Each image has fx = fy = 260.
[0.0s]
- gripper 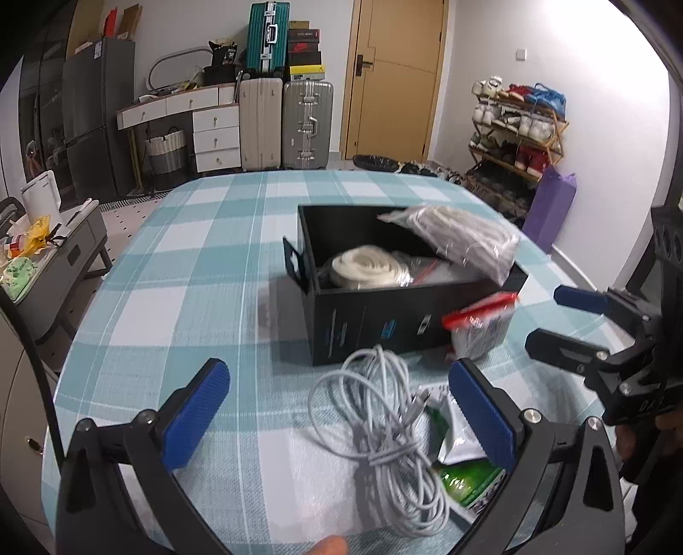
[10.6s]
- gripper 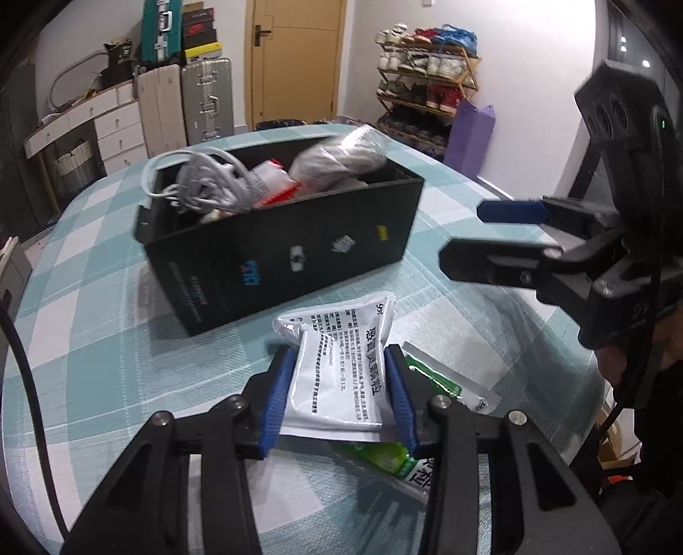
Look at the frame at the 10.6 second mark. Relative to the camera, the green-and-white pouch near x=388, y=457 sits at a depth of 0.10 m.
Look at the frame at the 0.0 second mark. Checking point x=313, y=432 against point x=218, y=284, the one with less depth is point x=313, y=432.
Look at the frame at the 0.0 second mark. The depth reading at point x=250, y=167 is 1.69 m.
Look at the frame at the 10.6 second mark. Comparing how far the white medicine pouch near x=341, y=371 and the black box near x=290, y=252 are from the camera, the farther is the black box.
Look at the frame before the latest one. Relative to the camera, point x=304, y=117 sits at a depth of 1.52 m.
